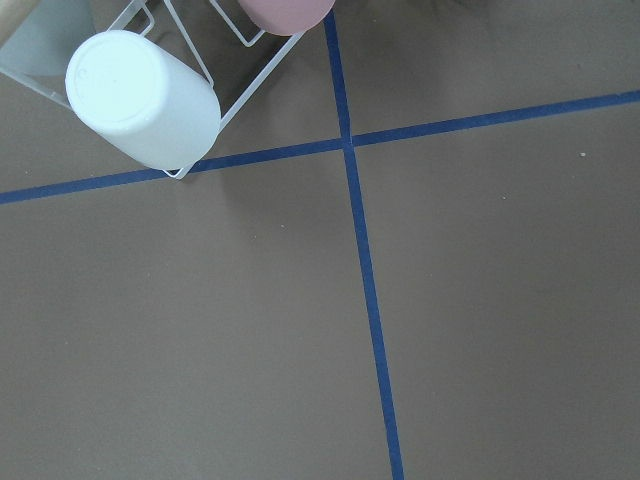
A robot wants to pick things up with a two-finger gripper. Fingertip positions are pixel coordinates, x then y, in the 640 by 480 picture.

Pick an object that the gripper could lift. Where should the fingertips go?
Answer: [[109, 161], [185, 44]]

